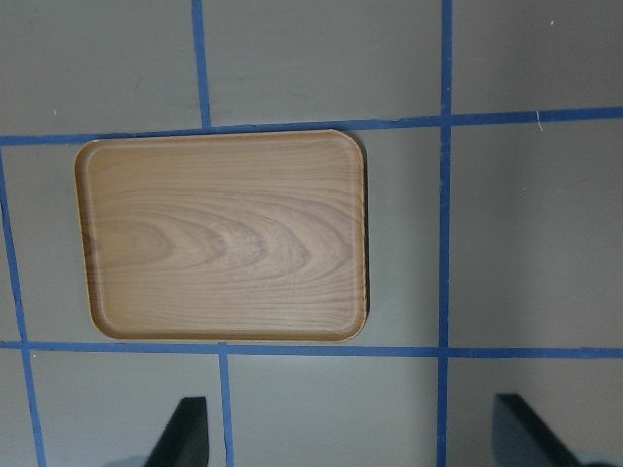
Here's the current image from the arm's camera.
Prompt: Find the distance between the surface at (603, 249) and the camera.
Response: Around 18 inches.

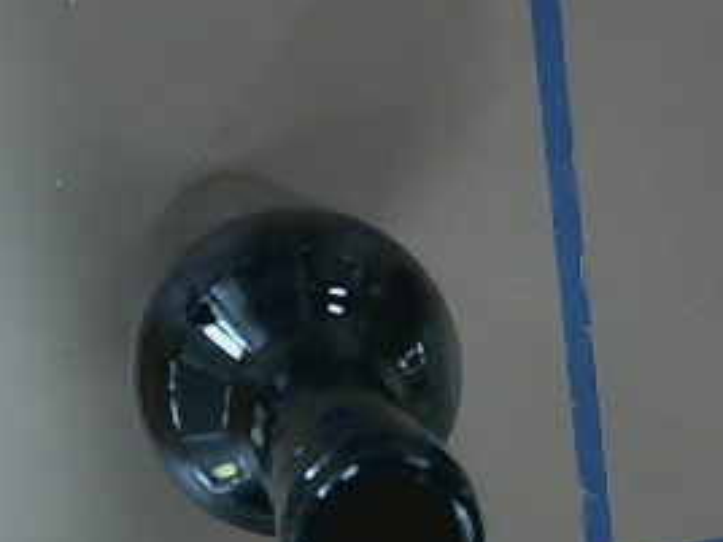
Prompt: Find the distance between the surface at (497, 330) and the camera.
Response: Around 17 inches.

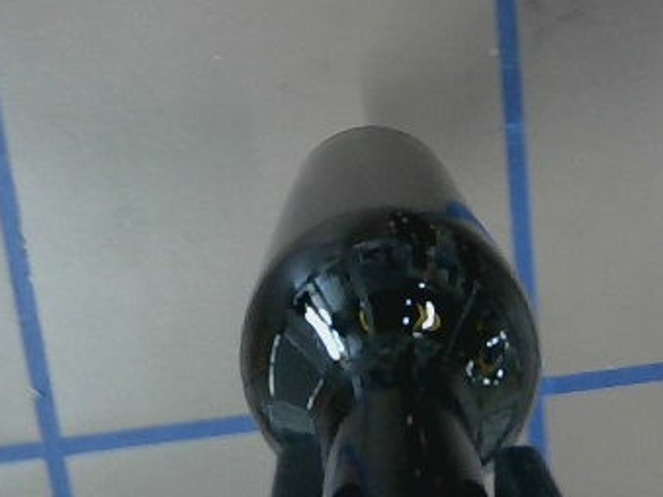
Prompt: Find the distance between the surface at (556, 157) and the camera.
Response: Around 17 inches.

